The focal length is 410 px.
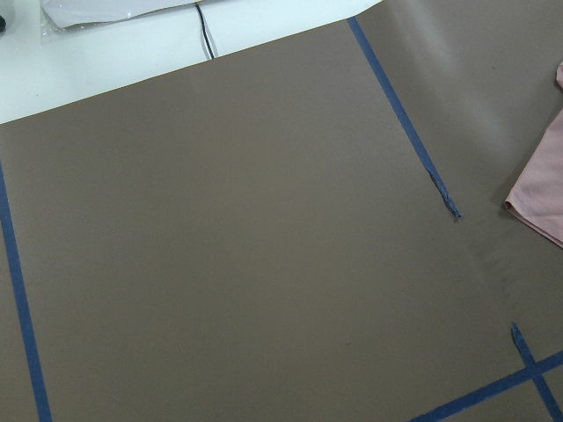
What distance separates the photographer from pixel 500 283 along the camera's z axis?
1.244 feet

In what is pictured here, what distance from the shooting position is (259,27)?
22.86 inches

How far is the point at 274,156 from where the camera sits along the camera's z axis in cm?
41.2

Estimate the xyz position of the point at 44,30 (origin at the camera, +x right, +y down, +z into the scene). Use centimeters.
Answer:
(-33.3, -25.7, 57.2)

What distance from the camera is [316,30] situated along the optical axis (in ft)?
1.498

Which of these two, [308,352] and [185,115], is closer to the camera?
[308,352]

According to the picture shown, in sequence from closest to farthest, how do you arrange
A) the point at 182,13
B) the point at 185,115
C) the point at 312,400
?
the point at 312,400, the point at 185,115, the point at 182,13

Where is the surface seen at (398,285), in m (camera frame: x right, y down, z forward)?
(0.107, 0.066, 0.377)

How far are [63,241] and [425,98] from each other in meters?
0.390

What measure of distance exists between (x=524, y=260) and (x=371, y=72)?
0.244 metres

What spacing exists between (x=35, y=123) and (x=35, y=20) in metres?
0.259

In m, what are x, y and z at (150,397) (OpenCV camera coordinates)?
(-0.111, 0.157, 0.347)

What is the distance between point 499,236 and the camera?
1.286ft

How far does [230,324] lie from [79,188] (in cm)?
19.8

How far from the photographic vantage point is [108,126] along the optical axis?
419 millimetres

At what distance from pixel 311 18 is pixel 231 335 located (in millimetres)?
458

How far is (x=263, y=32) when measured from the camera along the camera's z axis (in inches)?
22.77

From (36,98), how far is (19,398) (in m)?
0.381

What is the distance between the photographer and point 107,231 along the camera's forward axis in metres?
0.387

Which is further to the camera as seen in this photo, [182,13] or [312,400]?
[182,13]

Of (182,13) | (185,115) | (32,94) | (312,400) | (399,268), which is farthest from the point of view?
(182,13)

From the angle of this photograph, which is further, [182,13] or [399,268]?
[182,13]

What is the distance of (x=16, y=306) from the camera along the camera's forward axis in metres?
0.366
